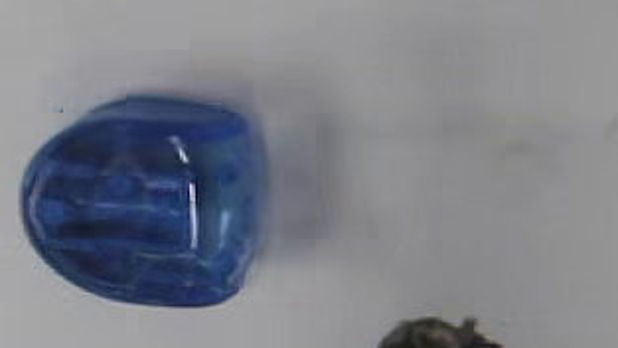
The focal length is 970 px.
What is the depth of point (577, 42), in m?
0.18
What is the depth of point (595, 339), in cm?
20.0
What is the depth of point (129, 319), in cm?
20.3
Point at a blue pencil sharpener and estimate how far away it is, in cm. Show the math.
Location: (143, 200)
Opposite edges: (20, 191), (264, 207)
Size in pixels = √((264 − 20)² + (207 − 191)²) = 245 px
Physical size ≈ 4.3 cm
Distance from the camera = focal length × physical size / size in pixels = 970 × 4.3 / 245 = 17.0 cm
